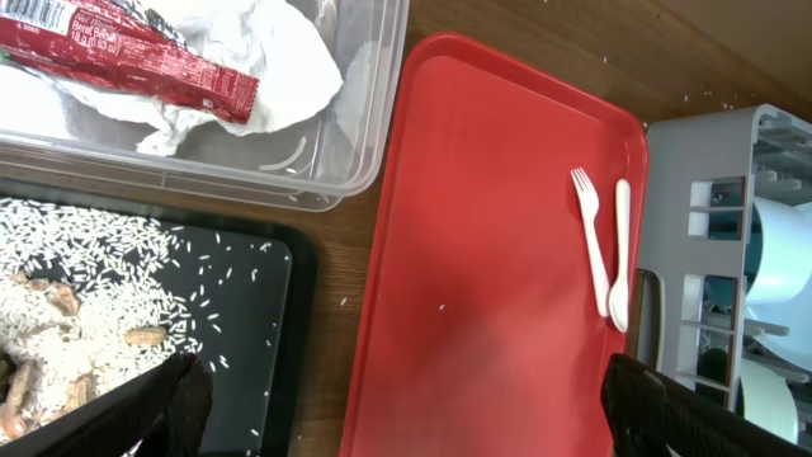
How far forward until the jaws are level with the red wrapper near (74, 38)? Roughly is fine.
6 in.

right of the claw: the fork near (588, 196)? (Y/N)
Y.

My fingers vs the red wrapper near (74, 38): how far apart, left to right? Roughly is fine.
7 in to the left.

